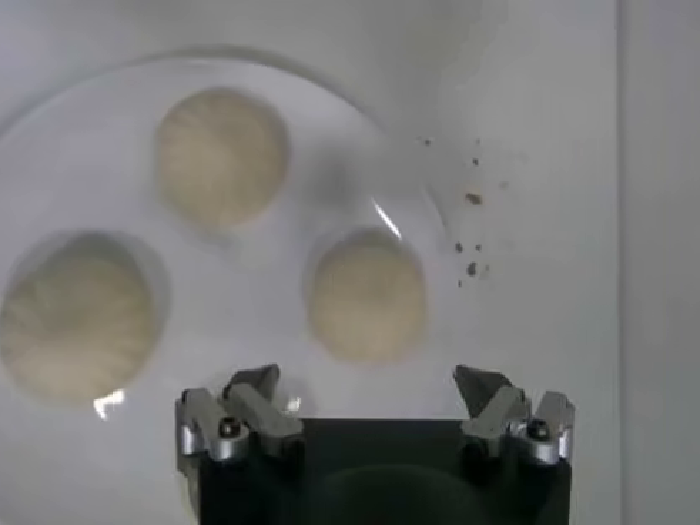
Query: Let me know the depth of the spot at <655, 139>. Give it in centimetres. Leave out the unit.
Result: 42.3
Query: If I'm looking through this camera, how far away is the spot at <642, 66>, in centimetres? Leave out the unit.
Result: 42.4
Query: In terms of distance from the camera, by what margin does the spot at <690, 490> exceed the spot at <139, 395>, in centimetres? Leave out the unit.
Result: 12.2
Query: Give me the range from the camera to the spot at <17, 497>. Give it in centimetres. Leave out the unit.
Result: 25.8
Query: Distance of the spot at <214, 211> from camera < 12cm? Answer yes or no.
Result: No.
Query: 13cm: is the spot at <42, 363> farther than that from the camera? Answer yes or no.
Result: Yes.
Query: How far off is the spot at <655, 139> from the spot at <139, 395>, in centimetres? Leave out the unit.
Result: 47.1
